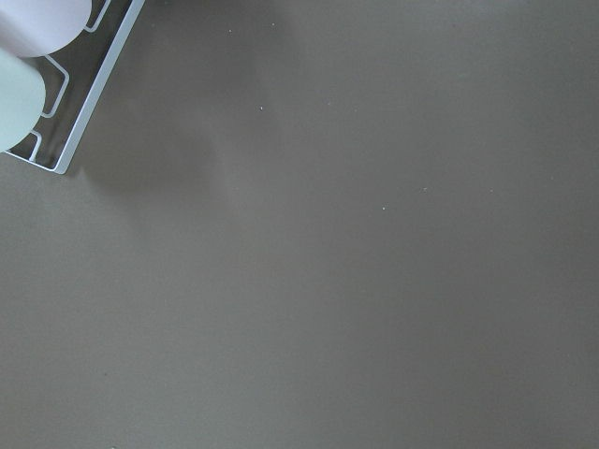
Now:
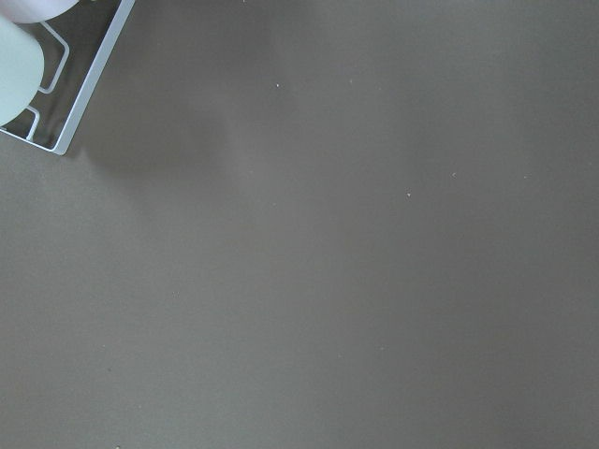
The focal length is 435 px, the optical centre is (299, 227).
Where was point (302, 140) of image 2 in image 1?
[284, 159]
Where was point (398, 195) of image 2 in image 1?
[373, 208]
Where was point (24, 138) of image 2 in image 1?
[27, 160]
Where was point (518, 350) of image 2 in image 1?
[488, 353]
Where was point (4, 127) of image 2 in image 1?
[10, 150]
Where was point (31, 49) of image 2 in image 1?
[32, 79]
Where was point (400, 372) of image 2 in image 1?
[377, 375]
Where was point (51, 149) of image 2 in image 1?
[52, 169]
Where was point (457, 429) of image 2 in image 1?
[431, 429]
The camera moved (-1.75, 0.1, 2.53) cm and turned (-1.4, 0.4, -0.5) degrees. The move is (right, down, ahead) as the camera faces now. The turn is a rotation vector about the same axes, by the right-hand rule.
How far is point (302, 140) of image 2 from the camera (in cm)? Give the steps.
In image 1: (284, 159)
Lens distortion: small
Without the rotation = (284, 159) rotated by (1.4, -0.4, 0.5) degrees = (282, 148)
Parallax in x = 282 − 302 = -20 px
Pixels from centre = 282 − 299 = -17 px
Depth = (focal length × move right − pixels from centre × move ahead) ÷ parallax = (435 × (-1.75) − (-17) × 2.53) ÷ (-20) = (-761.25 − (-43.01)) ÷ (-20) = -718.24 ÷ (-20) = 35.9 cm
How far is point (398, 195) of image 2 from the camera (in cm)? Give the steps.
In image 1: (373, 208)
Lens distortion: small
Without the rotation = (373, 208) rotated by (1.4, -0.4, 0.5) degrees = (370, 198)
Parallax in x = 370 − 398 = -28 px
Pixels from centre = 370 − 299 = 71 px
Depth = (focal length × move right − pixels from centre × move ahead) ÷ parallax = (435 × (-1.75) − 71 × 2.53) ÷ (-28) = (-761.25 − 179.63) ÷ (-28) = -940.88 ÷ (-28) = 33.6 cm
